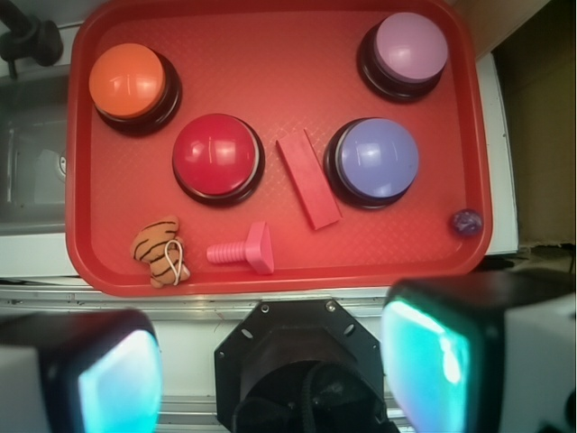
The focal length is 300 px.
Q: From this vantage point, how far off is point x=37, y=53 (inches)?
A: 11.1
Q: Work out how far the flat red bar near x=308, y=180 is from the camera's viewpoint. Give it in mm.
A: 275
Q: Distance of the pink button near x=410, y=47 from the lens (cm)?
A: 26.4
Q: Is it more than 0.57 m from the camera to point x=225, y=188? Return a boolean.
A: False
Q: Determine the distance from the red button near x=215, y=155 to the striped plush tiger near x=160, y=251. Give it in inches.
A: 3.7
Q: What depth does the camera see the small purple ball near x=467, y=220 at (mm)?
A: 277
